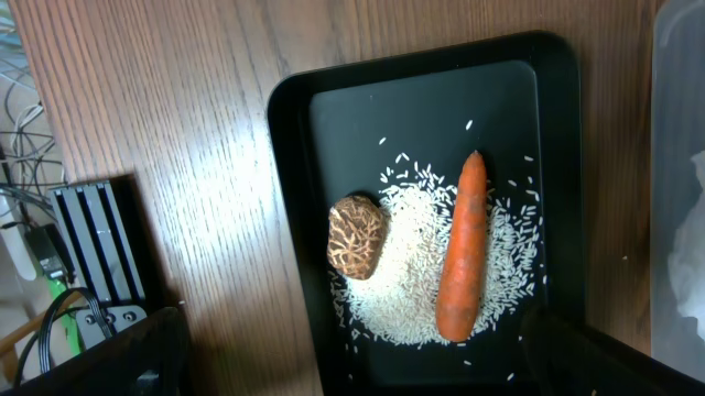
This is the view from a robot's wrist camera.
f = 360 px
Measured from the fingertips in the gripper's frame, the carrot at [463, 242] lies 3.0 in right, 2.5 in down and 5.5 in forward.
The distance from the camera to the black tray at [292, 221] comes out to 9.9 in.
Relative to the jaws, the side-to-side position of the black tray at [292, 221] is 1.7 in left.
